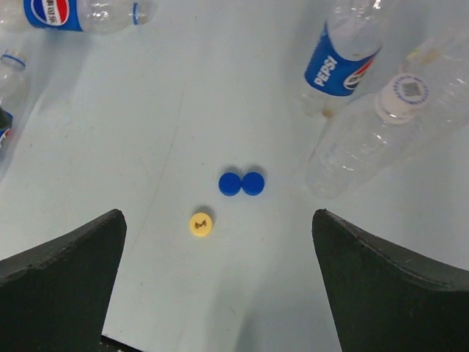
Operator: If a tracker's offset is estimated x minus true x (rightward positive), and it put the estimate on the yellow cap seen at <199, 224> when the truth was the white cap seen at <402, 98>, is the offset negative or positive?
Robot: negative
Operator: Compared with the white cap seen at <402, 98>, which side edge of the frame is the yellow cap seen at <199, 224> closer to, right or left?
Robot: left
Operator: For an observer way out past the white cap seen at <402, 98> and the yellow cap seen at <199, 224>, facing the camera, which would be the background object, the yellow cap seen at <199, 224> or the white cap seen at <402, 98>?
Robot: the white cap
Operator: If you swept your eyes up from the bottom edge of the picture, which of the yellow cap seen at <199, 224> or the white cap seen at <402, 98> would you come to first?
Robot: the yellow cap
